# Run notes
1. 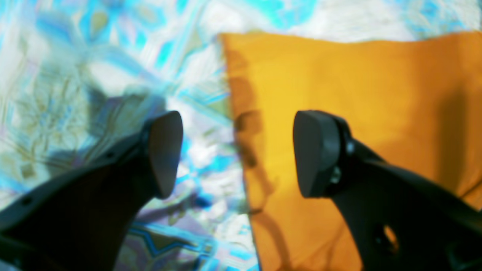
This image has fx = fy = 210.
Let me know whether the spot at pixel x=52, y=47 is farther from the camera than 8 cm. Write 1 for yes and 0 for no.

1

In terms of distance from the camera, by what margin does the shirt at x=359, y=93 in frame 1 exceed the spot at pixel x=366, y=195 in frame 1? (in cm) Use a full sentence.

The shirt at x=359, y=93 in frame 1 sits deeper in the scene than the spot at pixel x=366, y=195 in frame 1, by 12.9 cm.

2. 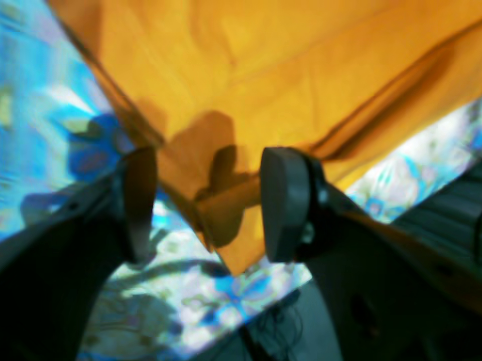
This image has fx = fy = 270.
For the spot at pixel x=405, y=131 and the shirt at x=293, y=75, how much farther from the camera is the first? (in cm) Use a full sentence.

The camera's distance to the spot at pixel x=405, y=131 is greater than its distance to the shirt at x=293, y=75 by 2.5 cm.

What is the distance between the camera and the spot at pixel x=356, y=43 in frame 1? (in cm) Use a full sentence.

In camera coordinates, the spot at pixel x=356, y=43 in frame 1 has a depth of 19.0 cm.

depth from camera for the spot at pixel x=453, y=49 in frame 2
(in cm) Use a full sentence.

By my estimate, the spot at pixel x=453, y=49 in frame 2 is 17.9 cm from the camera.

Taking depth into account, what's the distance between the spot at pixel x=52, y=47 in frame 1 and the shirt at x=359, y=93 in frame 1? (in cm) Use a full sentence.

Measured point to point, the spot at pixel x=52, y=47 in frame 1 and the shirt at x=359, y=93 in frame 1 are 23.8 cm apart.

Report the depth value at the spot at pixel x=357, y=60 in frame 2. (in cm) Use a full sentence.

The distance between the camera and the spot at pixel x=357, y=60 in frame 2 comes out to 16.6 cm.

